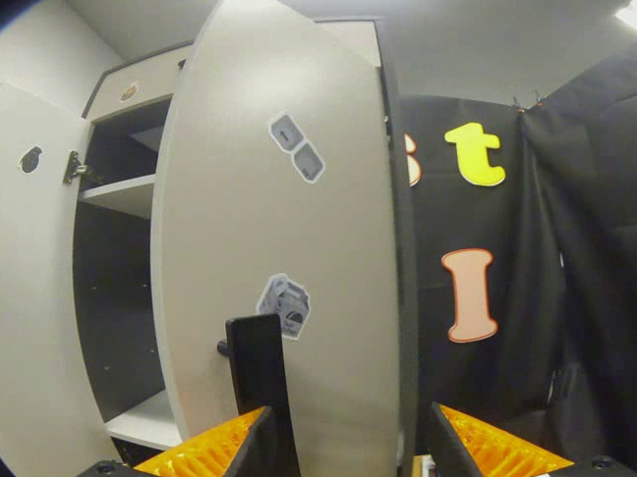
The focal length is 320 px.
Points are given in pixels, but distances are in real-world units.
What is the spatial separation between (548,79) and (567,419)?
1.381 m

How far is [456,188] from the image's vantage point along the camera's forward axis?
83.6cm

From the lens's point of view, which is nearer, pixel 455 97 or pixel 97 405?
pixel 97 405

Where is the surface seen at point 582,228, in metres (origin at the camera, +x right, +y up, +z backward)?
(0.707, 0.065, -0.628)

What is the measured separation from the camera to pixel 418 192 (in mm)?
829

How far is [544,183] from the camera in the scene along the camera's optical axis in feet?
2.616

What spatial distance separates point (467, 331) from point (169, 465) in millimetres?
831

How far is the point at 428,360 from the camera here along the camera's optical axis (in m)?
0.716

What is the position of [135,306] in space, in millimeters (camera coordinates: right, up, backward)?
(-390, -146, -564)

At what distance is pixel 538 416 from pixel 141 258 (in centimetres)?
117.4

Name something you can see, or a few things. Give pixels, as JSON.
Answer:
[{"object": "black bar handle", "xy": [260, 366]}]

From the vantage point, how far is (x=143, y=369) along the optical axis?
531 mm

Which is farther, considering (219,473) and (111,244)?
(111,244)

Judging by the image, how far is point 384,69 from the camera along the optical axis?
13.23 inches

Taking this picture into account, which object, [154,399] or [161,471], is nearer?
[161,471]

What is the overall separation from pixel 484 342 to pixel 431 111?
2.739 ft

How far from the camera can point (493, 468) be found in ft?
0.204

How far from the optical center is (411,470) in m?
0.258
